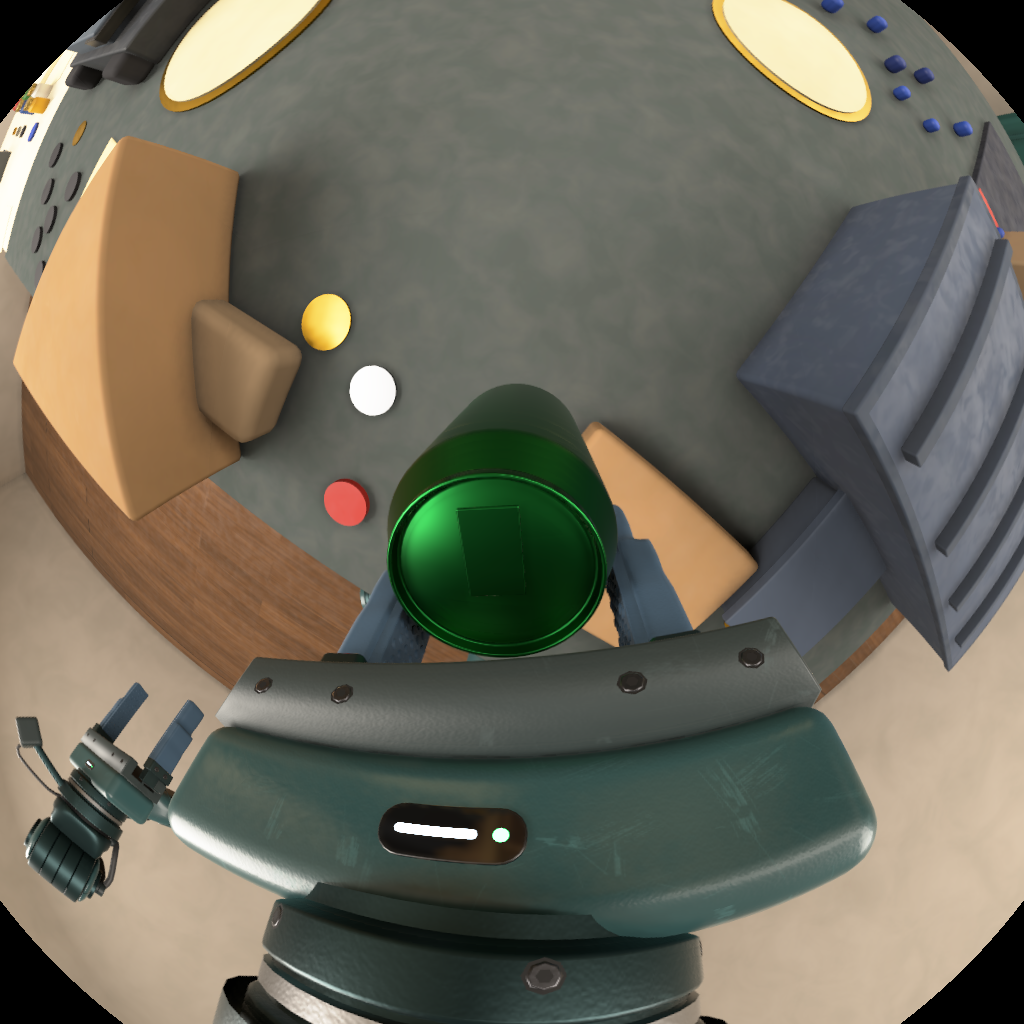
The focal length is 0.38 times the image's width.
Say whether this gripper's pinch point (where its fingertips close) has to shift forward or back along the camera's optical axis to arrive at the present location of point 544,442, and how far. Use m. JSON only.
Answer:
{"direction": "back", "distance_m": 0.063}

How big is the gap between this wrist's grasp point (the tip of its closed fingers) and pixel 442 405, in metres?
0.320

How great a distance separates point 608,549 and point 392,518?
0.054m

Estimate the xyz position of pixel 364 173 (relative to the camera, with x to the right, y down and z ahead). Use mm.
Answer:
(-173, -398, 308)

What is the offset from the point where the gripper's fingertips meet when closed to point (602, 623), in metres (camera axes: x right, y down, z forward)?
(0.117, 0.137, 0.336)

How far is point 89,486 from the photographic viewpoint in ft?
4.648

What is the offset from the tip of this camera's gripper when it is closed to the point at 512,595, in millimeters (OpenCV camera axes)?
(-3, 10, -57)

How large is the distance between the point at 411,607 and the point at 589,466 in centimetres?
5.8

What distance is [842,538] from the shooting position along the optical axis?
1.252 feet

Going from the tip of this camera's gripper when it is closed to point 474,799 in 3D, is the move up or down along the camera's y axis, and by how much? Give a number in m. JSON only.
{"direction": "down", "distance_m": 0.026}

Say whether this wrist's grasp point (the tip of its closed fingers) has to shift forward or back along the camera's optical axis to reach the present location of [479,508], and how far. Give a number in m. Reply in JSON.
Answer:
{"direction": "back", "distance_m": 0.068}

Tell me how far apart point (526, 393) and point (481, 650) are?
0.329ft

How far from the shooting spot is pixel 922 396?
0.572 ft

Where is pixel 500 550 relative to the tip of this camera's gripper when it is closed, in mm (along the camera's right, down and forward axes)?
(-6, -2, -64)

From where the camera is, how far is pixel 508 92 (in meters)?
0.257

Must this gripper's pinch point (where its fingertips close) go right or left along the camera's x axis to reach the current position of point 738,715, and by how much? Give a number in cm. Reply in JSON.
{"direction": "right", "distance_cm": 2.9}

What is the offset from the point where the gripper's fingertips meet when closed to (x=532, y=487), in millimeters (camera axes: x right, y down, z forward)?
(1, -16, -69)

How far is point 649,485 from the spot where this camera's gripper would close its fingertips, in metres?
0.294

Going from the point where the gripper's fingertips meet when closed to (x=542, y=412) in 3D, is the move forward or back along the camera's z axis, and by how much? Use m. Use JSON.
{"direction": "back", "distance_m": 0.031}

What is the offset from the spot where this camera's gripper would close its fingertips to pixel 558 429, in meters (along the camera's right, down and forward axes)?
(0.010, -0.034, -0.044)
